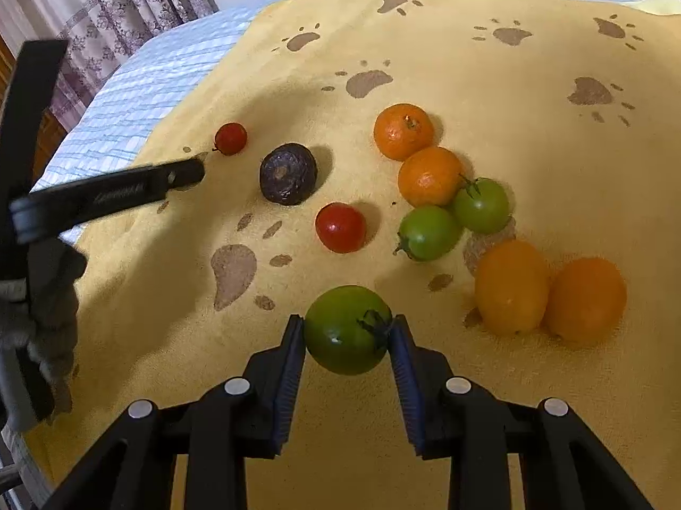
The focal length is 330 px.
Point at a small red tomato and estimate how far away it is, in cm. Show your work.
Pixel: (341, 227)
Edge pixels: (315, 227), (366, 227)
Apparent span = 366 − 315 = 51 px
True span ≈ 2.7 cm
Depth = focal length × true span ÷ apparent span = 330 × 2.7 ÷ 51 = 17.5 cm
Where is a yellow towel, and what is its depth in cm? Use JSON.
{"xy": [612, 119], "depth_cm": 15.8}
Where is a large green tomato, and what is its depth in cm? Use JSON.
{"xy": [482, 208], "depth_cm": 14.9}
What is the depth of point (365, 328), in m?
0.106
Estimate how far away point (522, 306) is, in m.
0.115
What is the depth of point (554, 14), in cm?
23.9
